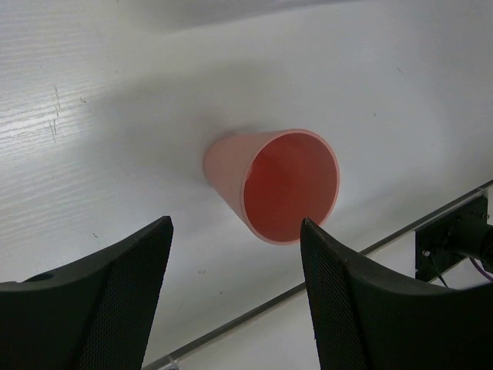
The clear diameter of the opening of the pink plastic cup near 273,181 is 0.080 m.
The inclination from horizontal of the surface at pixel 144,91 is 0 deg.
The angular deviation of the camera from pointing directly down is 28 deg.
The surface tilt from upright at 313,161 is 14 deg.
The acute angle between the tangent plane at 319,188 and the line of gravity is 11 deg.
